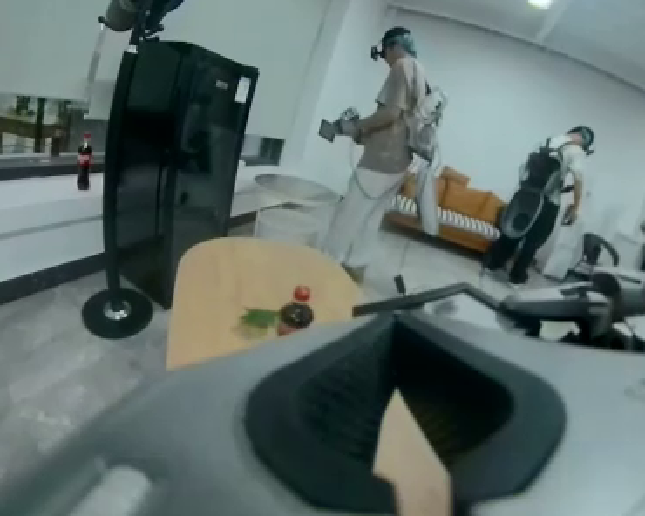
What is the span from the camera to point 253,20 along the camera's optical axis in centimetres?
132.2

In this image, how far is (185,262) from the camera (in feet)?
2.478

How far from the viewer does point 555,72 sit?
69.68 inches

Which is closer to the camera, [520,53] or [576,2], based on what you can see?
[576,2]

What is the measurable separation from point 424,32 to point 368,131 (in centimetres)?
239.2

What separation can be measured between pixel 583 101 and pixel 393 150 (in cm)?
290.2

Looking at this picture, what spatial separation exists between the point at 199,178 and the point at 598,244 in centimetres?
367.0

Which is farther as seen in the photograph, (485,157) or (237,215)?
(485,157)

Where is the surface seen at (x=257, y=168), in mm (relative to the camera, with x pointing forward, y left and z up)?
(2249, 597, 763)

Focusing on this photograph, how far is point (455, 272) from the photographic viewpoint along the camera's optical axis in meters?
2.187

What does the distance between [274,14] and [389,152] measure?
55.36 inches

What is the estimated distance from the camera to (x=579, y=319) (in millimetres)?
189

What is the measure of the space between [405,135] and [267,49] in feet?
4.238

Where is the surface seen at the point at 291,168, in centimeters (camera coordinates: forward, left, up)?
(249.4, 31.8, 85.8)

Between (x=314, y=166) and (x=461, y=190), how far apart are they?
170.8cm

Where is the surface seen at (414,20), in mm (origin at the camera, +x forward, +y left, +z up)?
(2218, -1014, 2867)

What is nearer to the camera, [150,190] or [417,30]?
[150,190]

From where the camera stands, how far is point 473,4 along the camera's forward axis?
177.2cm

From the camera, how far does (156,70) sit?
771 millimetres

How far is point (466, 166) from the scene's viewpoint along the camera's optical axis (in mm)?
2654

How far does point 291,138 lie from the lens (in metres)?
2.378
